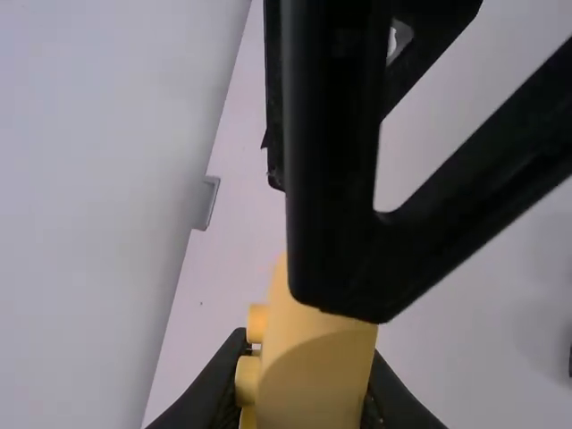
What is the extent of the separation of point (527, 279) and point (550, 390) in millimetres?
62

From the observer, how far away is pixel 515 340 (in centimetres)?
21.0

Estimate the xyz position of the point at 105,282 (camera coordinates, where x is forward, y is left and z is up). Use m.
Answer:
(0.380, 0.207, -0.071)

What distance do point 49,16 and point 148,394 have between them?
426 millimetres

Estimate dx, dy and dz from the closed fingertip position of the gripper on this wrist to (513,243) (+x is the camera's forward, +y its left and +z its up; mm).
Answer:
(126, -140, 18)

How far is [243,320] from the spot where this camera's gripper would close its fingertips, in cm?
26.6

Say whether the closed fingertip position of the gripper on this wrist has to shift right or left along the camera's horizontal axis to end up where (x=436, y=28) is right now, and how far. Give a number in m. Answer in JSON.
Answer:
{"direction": "right", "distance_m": 0.038}

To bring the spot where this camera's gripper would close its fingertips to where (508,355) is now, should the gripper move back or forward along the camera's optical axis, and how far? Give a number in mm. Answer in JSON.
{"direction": "forward", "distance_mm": 116}

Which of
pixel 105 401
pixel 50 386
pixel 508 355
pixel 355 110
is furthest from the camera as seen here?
pixel 105 401

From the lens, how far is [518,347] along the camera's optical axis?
0.21 metres

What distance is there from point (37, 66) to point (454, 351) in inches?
16.04

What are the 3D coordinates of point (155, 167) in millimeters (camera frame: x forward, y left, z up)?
(403, 161, 58)

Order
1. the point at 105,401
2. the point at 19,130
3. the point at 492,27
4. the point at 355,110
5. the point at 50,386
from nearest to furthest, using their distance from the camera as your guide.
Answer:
the point at 355,110, the point at 492,27, the point at 19,130, the point at 50,386, the point at 105,401

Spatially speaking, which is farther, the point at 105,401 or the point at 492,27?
the point at 105,401

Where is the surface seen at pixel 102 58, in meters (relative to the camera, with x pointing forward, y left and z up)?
(0.344, 0.190, 0.159)

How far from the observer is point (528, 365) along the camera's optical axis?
20.4 cm

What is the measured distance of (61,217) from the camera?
0.34 meters

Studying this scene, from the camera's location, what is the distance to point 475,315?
0.23m

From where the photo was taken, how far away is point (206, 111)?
1.457 ft

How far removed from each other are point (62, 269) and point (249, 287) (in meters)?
0.19

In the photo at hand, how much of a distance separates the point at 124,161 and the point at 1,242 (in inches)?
5.22

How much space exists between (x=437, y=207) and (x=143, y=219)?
408 mm

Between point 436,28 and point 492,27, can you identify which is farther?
point 492,27

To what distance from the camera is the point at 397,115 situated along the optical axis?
0.945ft

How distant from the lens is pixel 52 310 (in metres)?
0.34

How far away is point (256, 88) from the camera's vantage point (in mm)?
404

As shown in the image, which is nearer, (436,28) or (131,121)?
(436,28)
